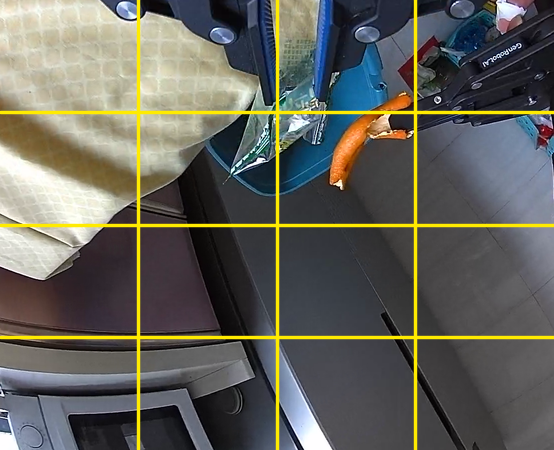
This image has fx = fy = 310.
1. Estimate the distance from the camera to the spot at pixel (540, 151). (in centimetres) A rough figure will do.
94
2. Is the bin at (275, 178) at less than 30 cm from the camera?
No
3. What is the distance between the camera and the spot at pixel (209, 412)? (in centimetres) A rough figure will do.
68
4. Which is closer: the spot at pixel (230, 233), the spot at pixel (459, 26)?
spot at pixel (230, 233)
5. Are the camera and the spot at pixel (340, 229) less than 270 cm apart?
Yes
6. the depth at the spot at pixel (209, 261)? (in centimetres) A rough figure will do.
75
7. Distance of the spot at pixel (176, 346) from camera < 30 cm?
No
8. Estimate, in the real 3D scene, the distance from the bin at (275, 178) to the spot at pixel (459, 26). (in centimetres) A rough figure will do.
132
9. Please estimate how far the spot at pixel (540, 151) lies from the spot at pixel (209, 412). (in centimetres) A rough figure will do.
154
